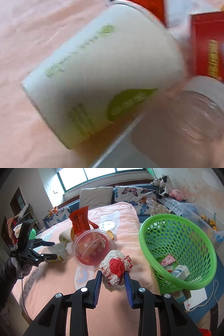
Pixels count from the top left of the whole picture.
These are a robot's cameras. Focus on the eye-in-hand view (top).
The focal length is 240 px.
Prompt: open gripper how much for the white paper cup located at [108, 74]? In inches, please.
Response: 2.2 inches

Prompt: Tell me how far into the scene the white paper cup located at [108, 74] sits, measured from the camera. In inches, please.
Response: 4.9 inches

